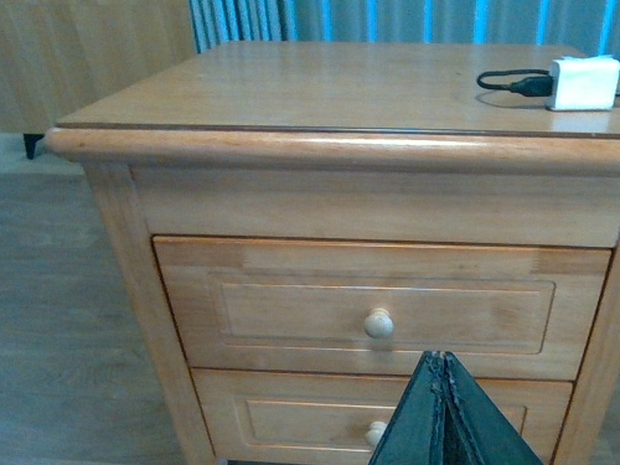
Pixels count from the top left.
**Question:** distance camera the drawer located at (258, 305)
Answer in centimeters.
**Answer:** It's about 43.5 centimeters away.

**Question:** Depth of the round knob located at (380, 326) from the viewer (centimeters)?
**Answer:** Depth: 42.0 centimeters.

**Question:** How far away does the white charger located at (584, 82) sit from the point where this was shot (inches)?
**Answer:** Around 14.9 inches.

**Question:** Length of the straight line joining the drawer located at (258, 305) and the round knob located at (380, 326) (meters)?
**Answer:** approx 0.109 meters

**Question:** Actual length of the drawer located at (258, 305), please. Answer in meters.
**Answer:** Roughly 0.372 meters at its longest.

